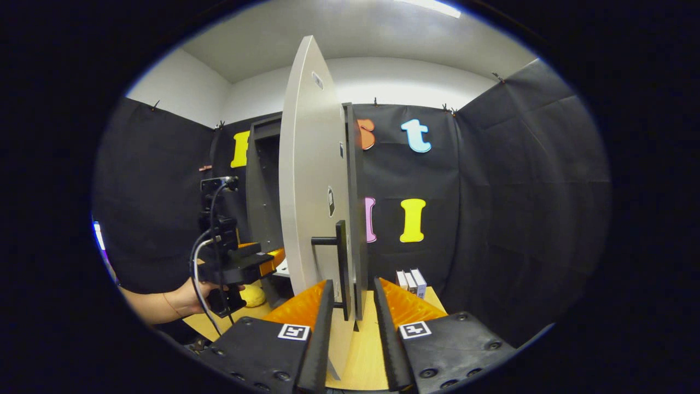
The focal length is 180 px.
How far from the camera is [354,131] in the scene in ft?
1.63

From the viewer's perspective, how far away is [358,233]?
0.48 m

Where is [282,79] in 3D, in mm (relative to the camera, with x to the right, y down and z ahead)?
(-544, -1100, 983)

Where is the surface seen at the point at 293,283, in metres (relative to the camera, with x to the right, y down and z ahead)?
(-0.056, 0.092, 0.149)

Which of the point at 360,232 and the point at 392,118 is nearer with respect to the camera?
the point at 360,232

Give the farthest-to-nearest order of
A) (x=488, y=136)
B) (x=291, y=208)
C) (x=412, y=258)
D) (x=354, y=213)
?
(x=412, y=258)
(x=488, y=136)
(x=354, y=213)
(x=291, y=208)

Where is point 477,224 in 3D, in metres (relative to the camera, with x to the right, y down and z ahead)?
(0.773, 0.159, 0.859)

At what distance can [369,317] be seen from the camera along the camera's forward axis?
60.6cm

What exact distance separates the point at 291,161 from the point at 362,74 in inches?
61.88

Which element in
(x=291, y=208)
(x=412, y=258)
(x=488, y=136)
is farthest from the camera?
(x=412, y=258)

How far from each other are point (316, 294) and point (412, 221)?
1.03 metres

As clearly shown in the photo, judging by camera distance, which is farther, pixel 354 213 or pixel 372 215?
pixel 372 215

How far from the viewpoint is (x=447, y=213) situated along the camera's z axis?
3.390 ft

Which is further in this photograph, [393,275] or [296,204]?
[393,275]

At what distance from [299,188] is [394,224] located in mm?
976

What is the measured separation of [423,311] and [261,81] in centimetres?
167.8

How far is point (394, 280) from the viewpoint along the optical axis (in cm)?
106.3

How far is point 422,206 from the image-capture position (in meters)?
1.05

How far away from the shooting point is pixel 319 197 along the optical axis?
21.4cm

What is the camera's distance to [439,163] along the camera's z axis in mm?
1038

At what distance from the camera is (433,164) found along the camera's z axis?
1042 mm

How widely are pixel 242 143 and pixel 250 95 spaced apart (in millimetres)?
520

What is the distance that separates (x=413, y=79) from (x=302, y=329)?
1.74 meters
